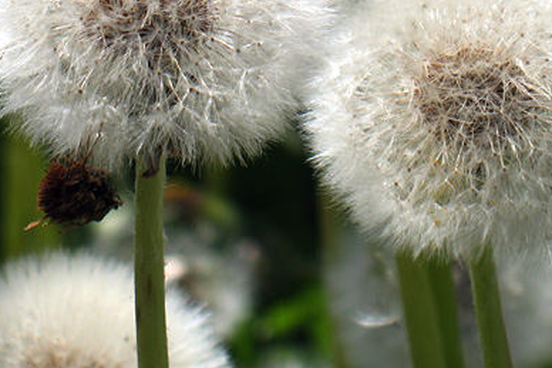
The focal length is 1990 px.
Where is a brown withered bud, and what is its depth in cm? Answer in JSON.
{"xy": [74, 193], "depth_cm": 22.7}
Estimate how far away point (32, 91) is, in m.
0.227
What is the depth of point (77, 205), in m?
0.226
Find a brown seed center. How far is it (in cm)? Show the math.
Location: (474, 98)
Edge pixels: (414, 80), (531, 115)
Span in the image = sqrt((531 - 414)^2 + (115 - 80)^2) = 122 px
Actual span: about 1.4 cm
Depth = focal length * actual span / span in the image = 1990 * 1.4 / 122 = 22.8 cm
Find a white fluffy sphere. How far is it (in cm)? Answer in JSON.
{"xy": [145, 6], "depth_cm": 22.5}
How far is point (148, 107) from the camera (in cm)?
22.5
